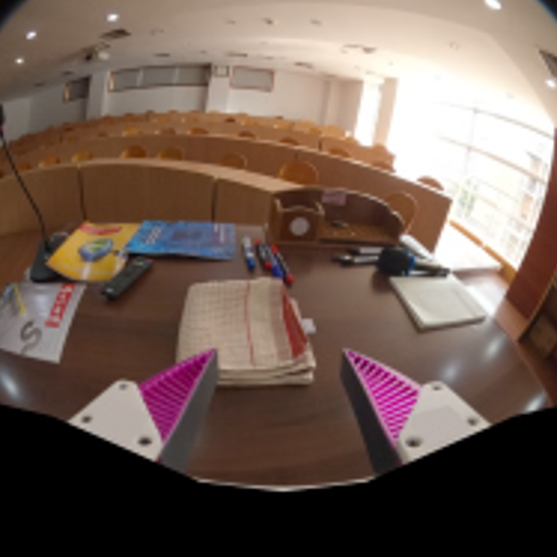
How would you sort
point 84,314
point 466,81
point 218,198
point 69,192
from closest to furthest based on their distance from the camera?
point 84,314
point 218,198
point 69,192
point 466,81

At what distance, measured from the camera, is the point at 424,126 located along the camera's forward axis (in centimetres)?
412.7

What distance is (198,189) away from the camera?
1870 mm

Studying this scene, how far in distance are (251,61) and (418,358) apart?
6.624m

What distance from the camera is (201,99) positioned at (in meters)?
5.468

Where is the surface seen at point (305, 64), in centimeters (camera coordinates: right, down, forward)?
(56.9, -463.9, 422.2)

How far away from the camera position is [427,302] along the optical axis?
1.800 ft

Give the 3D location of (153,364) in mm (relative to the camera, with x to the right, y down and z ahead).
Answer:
(-186, 133, 343)

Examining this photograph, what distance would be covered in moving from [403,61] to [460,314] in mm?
4026

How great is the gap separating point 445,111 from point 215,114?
15.662 feet

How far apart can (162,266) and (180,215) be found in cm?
168.1

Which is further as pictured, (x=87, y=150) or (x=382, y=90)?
(x=382, y=90)

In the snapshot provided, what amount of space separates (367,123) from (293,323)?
659.2 centimetres

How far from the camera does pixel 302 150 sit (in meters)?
2.686

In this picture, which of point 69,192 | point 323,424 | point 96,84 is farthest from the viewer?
point 96,84

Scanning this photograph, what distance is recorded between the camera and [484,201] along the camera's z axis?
3.350 meters

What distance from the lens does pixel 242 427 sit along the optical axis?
29.3 cm

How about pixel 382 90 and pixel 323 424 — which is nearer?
pixel 323 424

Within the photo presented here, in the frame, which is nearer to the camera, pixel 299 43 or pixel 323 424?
pixel 323 424

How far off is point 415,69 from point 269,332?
15.138ft

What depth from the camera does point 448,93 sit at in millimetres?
3223

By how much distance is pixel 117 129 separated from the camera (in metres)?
3.439

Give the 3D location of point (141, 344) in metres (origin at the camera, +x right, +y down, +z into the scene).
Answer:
(-0.218, 0.109, 0.367)
